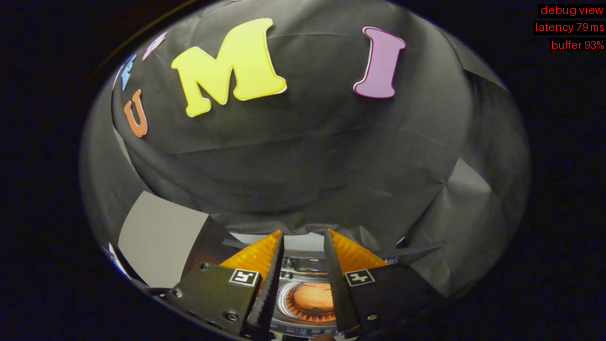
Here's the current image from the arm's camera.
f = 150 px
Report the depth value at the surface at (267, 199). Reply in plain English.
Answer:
The z-distance from the camera to the surface at (267, 199) is 0.720 metres.
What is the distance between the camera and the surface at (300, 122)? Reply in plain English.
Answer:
Judging by eye, the surface at (300, 122) is 0.440 metres from the camera.
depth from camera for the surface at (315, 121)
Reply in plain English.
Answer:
Seen from the camera, the surface at (315, 121) lies at a depth of 0.442 metres.
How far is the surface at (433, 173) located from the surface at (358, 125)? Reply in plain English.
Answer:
As the crow flies, the surface at (433, 173) to the surface at (358, 125) is 0.365 metres.
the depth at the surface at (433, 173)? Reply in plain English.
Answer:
The camera sees the surface at (433, 173) at a depth of 0.435 metres.
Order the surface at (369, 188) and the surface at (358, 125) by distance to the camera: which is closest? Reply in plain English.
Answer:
From the camera's viewpoint, the closer of the surface at (369, 188) and the surface at (358, 125) is the surface at (358, 125).
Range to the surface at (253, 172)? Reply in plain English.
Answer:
The distance between the lens and the surface at (253, 172) is 0.594 metres.
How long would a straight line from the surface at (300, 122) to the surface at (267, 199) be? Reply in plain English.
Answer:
Straight-line distance, the surface at (300, 122) to the surface at (267, 199): 0.460 metres.
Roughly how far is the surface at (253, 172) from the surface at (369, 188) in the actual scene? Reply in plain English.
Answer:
The segment joining the surface at (253, 172) and the surface at (369, 188) has a length of 0.510 metres.
